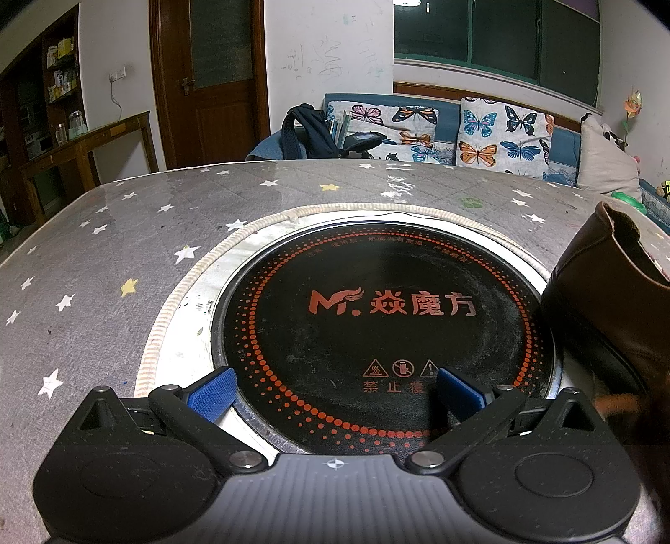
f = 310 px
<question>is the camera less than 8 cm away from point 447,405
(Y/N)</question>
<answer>N</answer>
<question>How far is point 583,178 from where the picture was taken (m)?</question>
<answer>Somewhere near 1.391 m.</answer>
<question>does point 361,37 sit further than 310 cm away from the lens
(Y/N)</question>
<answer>N</answer>
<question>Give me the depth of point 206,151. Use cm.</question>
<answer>Depth: 209.6 cm.</answer>
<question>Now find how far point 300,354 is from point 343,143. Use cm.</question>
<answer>114.6 cm</answer>
